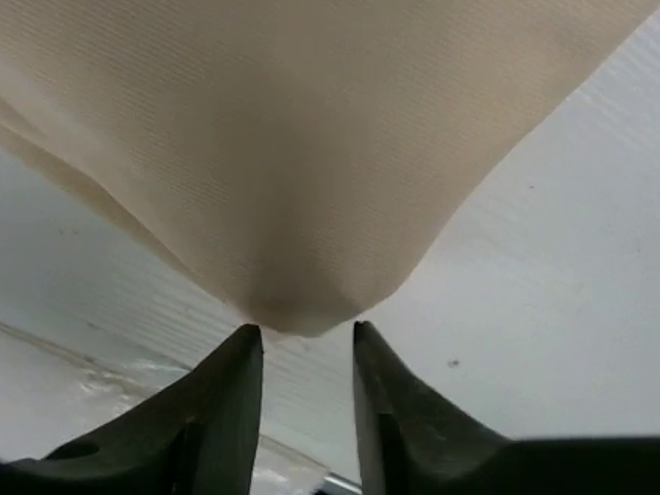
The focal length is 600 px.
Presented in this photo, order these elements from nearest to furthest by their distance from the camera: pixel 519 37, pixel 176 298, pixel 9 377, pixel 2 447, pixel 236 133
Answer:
1. pixel 519 37
2. pixel 236 133
3. pixel 176 298
4. pixel 9 377
5. pixel 2 447

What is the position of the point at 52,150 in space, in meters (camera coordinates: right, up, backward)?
(-0.073, 0.025, -0.157)

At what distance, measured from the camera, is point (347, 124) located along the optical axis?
0.482 feet

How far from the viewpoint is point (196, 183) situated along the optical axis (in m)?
0.16

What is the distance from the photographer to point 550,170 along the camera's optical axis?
147mm

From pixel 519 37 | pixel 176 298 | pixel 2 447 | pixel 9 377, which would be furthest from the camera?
pixel 2 447

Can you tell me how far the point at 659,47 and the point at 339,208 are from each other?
0.267 feet

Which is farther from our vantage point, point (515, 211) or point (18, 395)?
point (18, 395)

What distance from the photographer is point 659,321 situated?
0.560 feet

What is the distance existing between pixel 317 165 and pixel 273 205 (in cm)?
1.7

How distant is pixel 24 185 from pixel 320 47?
90mm

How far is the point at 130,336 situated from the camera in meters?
0.19

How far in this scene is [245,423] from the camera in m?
0.12

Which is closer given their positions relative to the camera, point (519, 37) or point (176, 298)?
point (519, 37)

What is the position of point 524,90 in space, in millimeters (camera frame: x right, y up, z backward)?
(44, 36, -137)

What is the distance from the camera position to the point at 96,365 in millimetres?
203

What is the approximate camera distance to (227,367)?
10.9cm

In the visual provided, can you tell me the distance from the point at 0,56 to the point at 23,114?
0.01m

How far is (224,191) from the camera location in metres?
0.16

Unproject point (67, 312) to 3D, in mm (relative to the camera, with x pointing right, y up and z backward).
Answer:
(-84, -21, -190)

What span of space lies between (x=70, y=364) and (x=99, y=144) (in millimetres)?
89

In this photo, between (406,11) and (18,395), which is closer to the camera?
(406,11)

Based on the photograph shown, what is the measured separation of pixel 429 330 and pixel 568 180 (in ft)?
0.20
